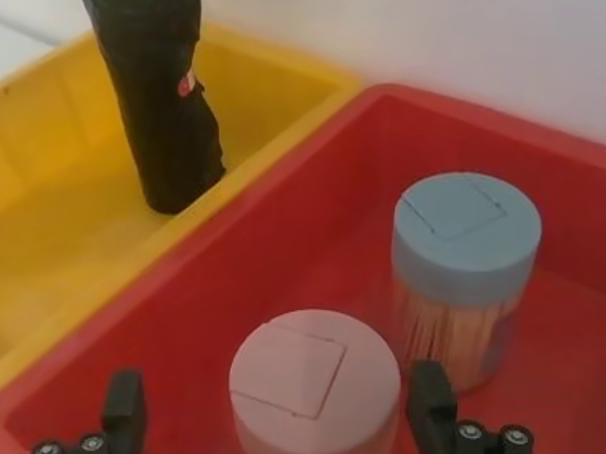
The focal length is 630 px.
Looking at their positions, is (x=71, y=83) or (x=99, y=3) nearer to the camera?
(x=99, y=3)

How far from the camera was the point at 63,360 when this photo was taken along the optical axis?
20.3cm

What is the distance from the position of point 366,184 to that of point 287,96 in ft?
0.21

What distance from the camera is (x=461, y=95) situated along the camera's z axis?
31.0 centimetres

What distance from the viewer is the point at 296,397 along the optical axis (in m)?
0.18

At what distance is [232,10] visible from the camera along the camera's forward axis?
1.197 feet

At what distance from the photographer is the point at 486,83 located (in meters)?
0.30

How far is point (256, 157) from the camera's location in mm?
277

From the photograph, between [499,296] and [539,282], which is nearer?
[499,296]

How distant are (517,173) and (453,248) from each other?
0.296ft

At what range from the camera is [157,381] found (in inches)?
9.67

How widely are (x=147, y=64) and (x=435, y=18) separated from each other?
13.3cm

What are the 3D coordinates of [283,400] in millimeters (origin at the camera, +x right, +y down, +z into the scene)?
(-6, 48, 175)

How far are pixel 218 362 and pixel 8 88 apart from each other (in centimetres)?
19.4

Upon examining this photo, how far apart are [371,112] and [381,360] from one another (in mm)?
152

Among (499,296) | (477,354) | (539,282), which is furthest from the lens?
(539,282)

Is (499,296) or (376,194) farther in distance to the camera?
(376,194)

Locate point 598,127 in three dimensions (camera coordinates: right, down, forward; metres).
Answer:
(0.125, -0.042, 0.280)

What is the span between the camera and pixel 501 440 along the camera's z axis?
5.82 inches

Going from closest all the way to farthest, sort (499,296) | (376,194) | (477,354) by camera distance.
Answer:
1. (499,296)
2. (477,354)
3. (376,194)

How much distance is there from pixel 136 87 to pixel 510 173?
176mm

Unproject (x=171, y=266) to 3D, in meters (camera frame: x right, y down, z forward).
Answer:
(-0.049, 0.015, 0.233)

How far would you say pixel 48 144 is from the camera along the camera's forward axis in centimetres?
36.8
